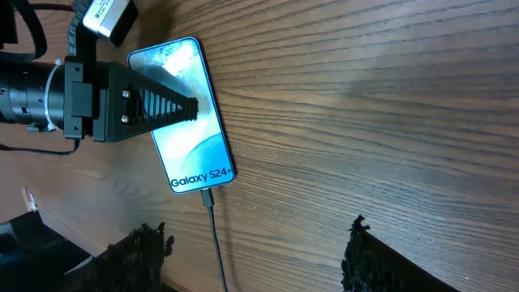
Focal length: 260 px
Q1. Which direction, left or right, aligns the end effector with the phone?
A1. Left

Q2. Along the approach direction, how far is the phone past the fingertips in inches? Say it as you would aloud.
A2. Eight inches

